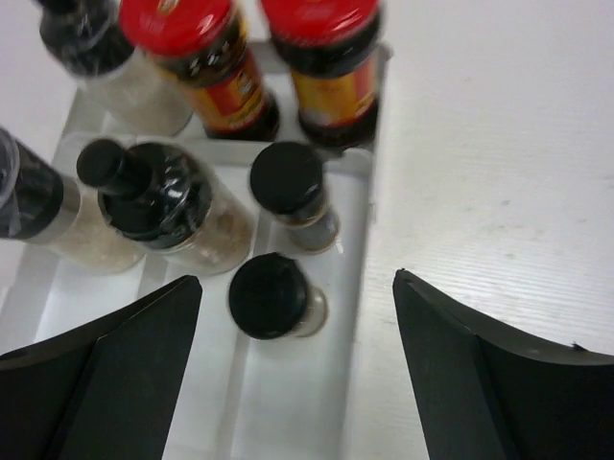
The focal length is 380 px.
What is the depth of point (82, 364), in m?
0.074
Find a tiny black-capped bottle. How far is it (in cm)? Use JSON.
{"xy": [271, 295], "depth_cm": 18.0}
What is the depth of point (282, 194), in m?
0.193
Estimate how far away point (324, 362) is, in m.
0.269
